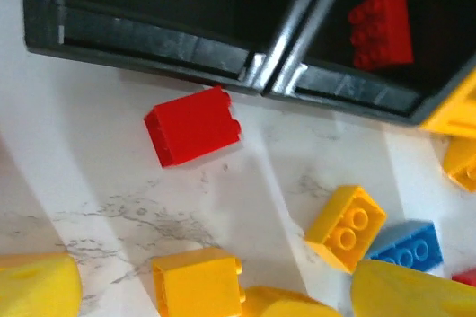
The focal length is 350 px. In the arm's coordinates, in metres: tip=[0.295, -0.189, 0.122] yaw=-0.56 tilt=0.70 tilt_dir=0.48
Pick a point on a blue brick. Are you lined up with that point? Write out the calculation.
Blue brick: at (408, 244)
Spot straight below the gripper: (139, 233)
Error right in the picture ~ 0.182 m
Error up in the picture ~ -0.012 m
Picture right, in the arm's axes = (cos(yaw), sin(yaw)) = (cos(-0.56), sin(-0.56)) = (0.847, -0.531)
Picture up, in the arm's axes = (-sin(yaw), cos(yaw)) = (0.531, 0.847)
Move = error right * picture right + error up * picture up = 0.182 * (0.847, -0.531) + (-0.012) * (0.531, 0.847) = (0.148, -0.107) m
New position = tip + move = (0.295, -0.189) + (0.148, -0.107) = (0.443, -0.296) m
Distance to move = sqrt(0.148**2 + (-0.107)**2) = 0.183 m
Lined up (within 0.02 m)? 0.183 >= 0.02, so no
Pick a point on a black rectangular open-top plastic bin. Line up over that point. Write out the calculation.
Black rectangular open-top plastic bin: at (218, 24)
Spot straight below the gripper: (139, 233)
Error right in the picture ~ 0.043 m
Error up in the picture ~ 0.126 m
Picture right, in the arm's axes = (cos(yaw), sin(yaw)) = (cos(-0.56), sin(-0.56)) = (0.847, -0.531)
Picture up, in the arm's axes = (-sin(yaw), cos(yaw)) = (0.531, 0.847)
Move = error right * picture right + error up * picture up = 0.043 * (0.847, -0.531) + 0.126 * (0.531, 0.847) = (0.103, 0.084) m
New position = tip + move = (0.295, -0.189) + (0.103, 0.084) = (0.398, -0.105) m
Distance to move = sqrt(0.103**2 + 0.084**2) = 0.133 m
Lined up to begin with (within 0.02 m)? 0.133 >= 0.02, so no
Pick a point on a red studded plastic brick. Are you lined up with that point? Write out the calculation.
Red studded plastic brick: at (192, 126)
Spot straight below the gripper: (139, 233)
Error right in the picture ~ 0.019 m
Error up in the picture ~ 0.056 m
Picture right, in the arm's axes = (cos(yaw), sin(yaw)) = (cos(-0.56), sin(-0.56)) = (0.847, -0.531)
Picture up, in the arm's axes = (-sin(yaw), cos(yaw)) = (0.531, 0.847)
Move = error right * picture right + error up * picture up = 0.019 * (0.847, -0.531) + 0.056 * (0.531, 0.847) = (0.046, 0.037) m
New position = tip + move = (0.295, -0.189) + (0.046, 0.037) = (0.341, -0.152) m
Distance to move = sqrt(0.046**2 + 0.037**2) = 0.059 m
Lined up (within 0.02 m)? 0.059 >= 0.02, so no
